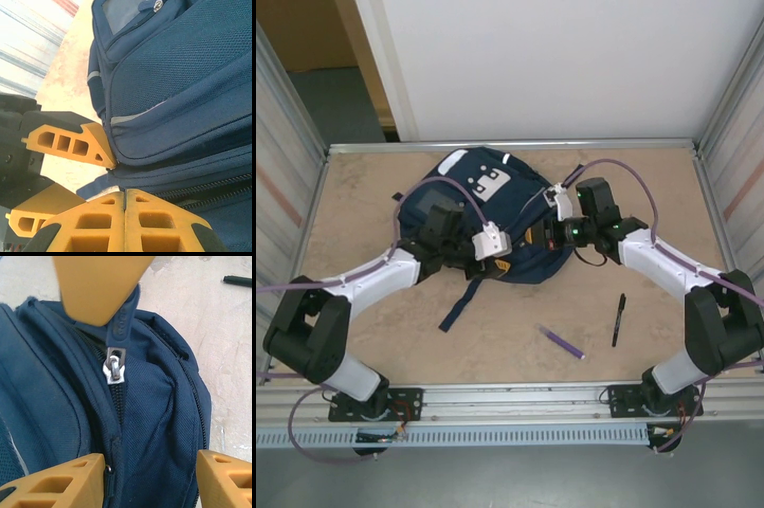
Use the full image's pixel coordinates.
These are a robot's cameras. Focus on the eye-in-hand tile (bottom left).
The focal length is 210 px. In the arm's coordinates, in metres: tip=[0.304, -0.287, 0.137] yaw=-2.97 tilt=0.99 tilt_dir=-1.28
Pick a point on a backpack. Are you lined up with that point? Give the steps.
Backpack: at (154, 417)
Going straight down, the gripper lands at: (164, 475)
Error right in the picture: about -0.002 m
Error up in the picture: about 0.030 m
Picture right, in the arm's axes = (cos(yaw), sin(yaw)) = (cos(-2.97), sin(-2.97)) = (-0.985, -0.171)
Picture up, in the arm's axes = (-sin(yaw), cos(yaw)) = (0.171, -0.985)
Move = error right * picture right + error up * picture up = -0.002 * (-0.985, -0.171) + 0.030 * (0.171, -0.985) = (0.007, -0.029) m
New position = tip + move = (0.304, -0.287) + (0.007, -0.029) = (0.311, -0.316) m
Distance to move = sqrt(0.007^2 + (-0.029)^2) = 0.030 m
Lined up (within 0.02 m)? 0.030 >= 0.02, so no
